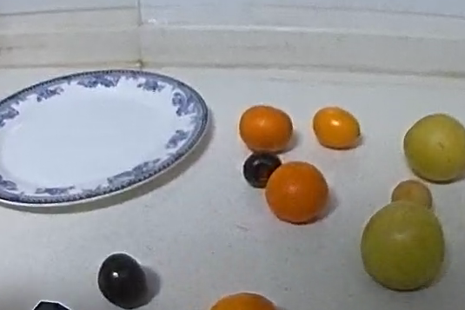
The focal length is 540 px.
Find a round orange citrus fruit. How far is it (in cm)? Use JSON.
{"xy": [264, 127], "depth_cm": 39.0}
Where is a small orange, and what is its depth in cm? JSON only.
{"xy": [298, 194], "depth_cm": 32.1}
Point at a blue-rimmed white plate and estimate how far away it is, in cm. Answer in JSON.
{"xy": [90, 135], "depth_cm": 42.0}
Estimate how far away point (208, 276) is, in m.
0.293
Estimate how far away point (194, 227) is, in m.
0.329
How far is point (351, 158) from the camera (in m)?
0.403
